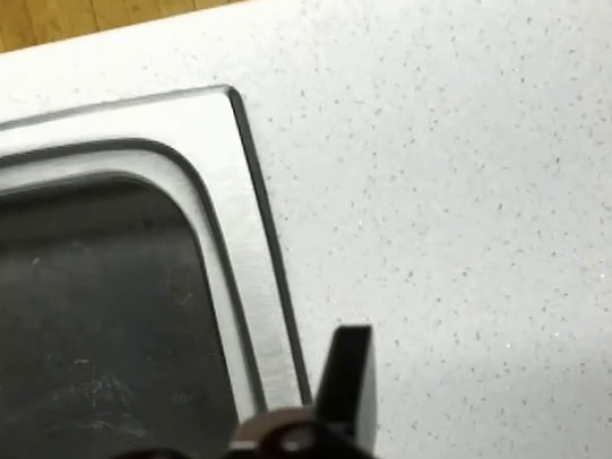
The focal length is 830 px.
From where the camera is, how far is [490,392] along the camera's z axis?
0.464m

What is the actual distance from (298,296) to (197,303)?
181mm

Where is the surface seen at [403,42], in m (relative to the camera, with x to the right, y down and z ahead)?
(0.054, -0.102, 0.452)

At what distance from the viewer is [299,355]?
0.500 metres

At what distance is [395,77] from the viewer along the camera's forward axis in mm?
456

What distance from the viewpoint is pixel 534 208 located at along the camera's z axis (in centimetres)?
44.2

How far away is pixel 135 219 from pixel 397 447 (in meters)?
0.278

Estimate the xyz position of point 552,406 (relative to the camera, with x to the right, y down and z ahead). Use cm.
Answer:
(14.0, 10.1, 45.4)

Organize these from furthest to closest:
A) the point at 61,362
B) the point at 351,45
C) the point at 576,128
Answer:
the point at 61,362 > the point at 351,45 > the point at 576,128

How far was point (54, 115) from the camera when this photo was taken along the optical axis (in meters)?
0.526

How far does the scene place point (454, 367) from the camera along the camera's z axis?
18.48 inches

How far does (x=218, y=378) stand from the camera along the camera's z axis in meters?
0.662

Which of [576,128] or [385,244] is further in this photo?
[385,244]

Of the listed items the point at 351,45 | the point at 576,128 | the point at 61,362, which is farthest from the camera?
the point at 61,362

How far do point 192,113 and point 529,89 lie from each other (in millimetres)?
193

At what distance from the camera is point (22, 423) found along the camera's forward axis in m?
0.726

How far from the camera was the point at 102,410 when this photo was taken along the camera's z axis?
2.299 ft

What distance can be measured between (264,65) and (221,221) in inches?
3.69

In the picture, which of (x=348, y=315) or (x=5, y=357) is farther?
(x=5, y=357)

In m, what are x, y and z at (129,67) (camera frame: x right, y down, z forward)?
(-0.100, -0.094, 0.507)

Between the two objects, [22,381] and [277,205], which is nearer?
[277,205]

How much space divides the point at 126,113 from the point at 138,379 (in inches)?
10.19

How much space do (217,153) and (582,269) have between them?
0.218m
